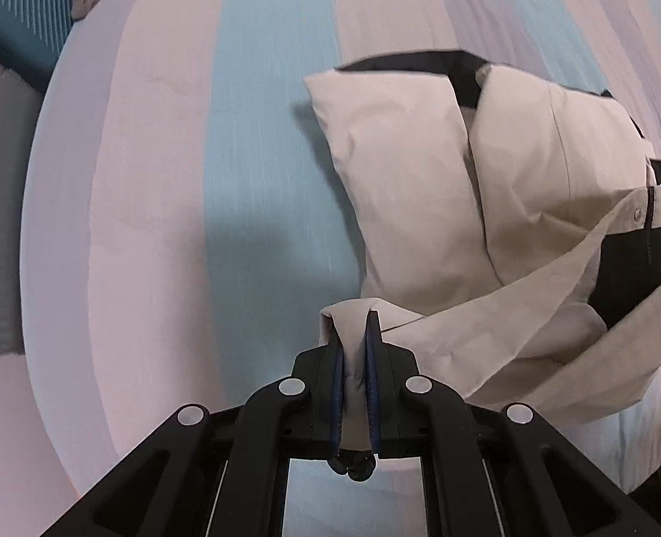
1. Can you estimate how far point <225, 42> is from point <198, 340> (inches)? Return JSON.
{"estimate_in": 12.8}
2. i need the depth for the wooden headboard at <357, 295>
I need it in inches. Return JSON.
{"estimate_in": null}
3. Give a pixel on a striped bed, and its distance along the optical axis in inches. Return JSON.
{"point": [171, 165], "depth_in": 11.0}
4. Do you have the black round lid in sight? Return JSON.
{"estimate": false}
